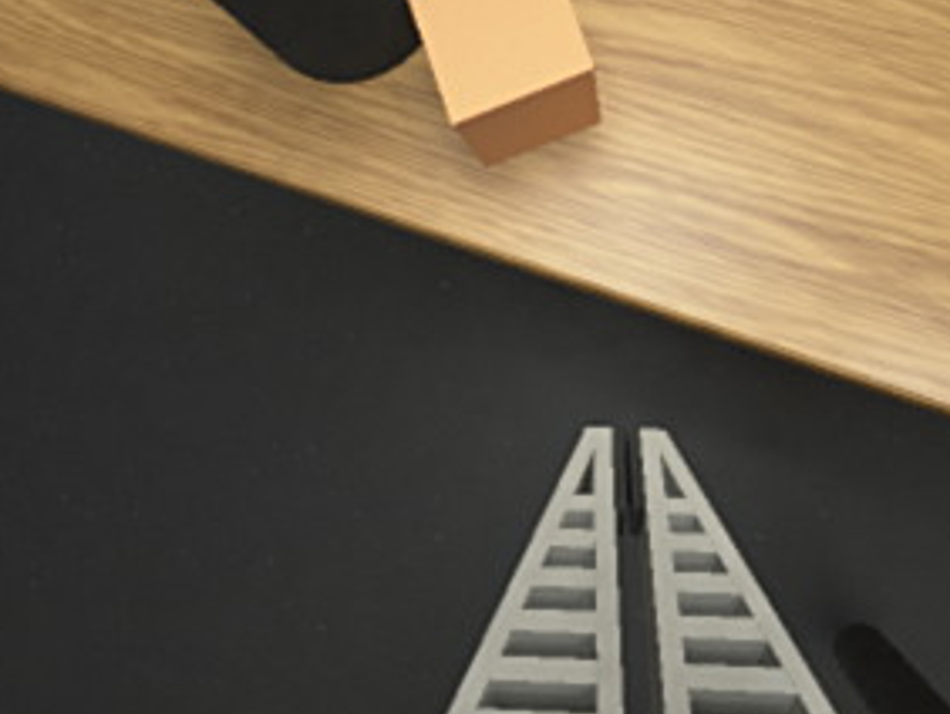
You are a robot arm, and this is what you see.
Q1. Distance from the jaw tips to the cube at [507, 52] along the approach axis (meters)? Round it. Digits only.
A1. 0.14

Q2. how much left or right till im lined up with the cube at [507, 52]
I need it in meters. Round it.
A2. left by 0.03

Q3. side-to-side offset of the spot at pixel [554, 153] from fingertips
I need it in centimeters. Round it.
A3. left by 2

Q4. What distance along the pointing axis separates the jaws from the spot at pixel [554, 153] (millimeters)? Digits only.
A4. 162

